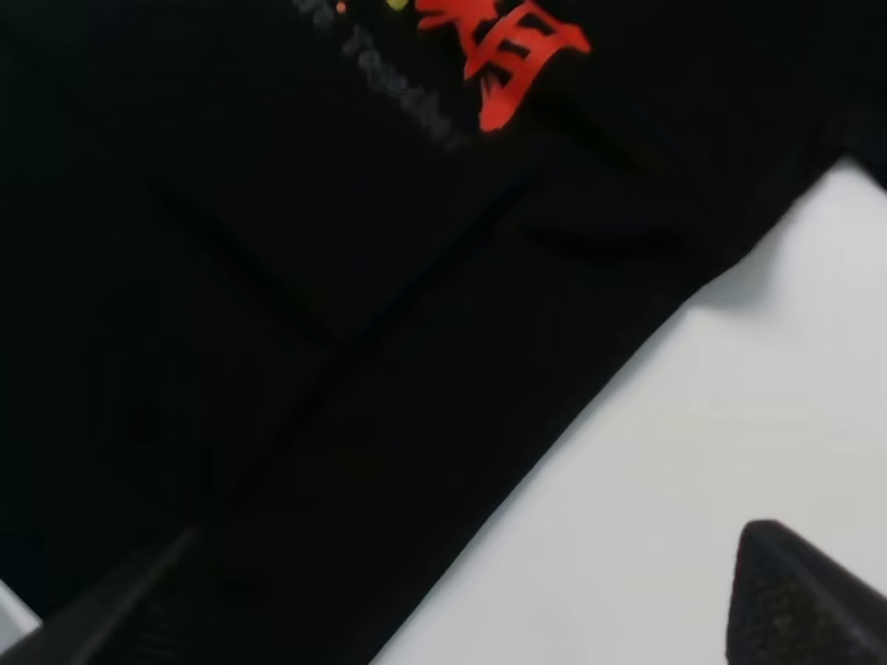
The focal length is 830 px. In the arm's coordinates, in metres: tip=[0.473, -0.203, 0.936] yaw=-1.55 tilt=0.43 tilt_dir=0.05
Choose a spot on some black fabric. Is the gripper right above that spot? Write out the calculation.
Black fabric: pixel (312, 308)
Where the gripper would land: (458, 435)
Error right in the picture ≈ -0.057 m
Error up in the picture ≈ 0.049 m
Picture right, in the arm's axes = (cos(yaw), sin(yaw)) = (cos(-1.55), sin(-1.55)) = (0.021, -1.000)
Picture up, in the arm's axes = (-sin(yaw), cos(yaw)) = (1.000, 0.021)
Move = error right · picture right + error up · picture up = -0.057 · (0.021, -1.000) + 0.049 · (1.000, 0.021) = (0.048, 0.058) m
Target = tip + move = (0.473, -0.203) + (0.048, 0.058) = (0.521, -0.145) m
Distance to move = √(0.048² + 0.058²) = 0.075 m
Lined up (within 0.02 m)? 0.075 ≥ 0.02, so no
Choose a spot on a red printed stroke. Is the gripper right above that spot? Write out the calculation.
Red printed stroke: pixel (496, 97)
Where the gripper would land: (458, 435)
Error right in the picture ≈ 0.017 m
Error up in the picture ≈ 0.137 m
Picture right, in the arm's axes = (cos(yaw), sin(yaw)) = (cos(-1.55), sin(-1.55)) = (0.021, -1.000)
Picture up, in the arm's axes = (-sin(yaw), cos(yaw)) = (1.000, 0.021)
Move = error right · picture right + error up · picture up = 0.017 · (0.021, -1.000) + 0.137 · (1.000, 0.021) = (0.137, -0.014) m
Target = tip + move = (0.473, -0.203) + (0.137, -0.014) = (0.610, -0.217) m
Distance to move = √(0.137² + (-0.014)²) = 0.138 m
Lined up (within 0.02 m)? 0.138 ≥ 0.02, so no
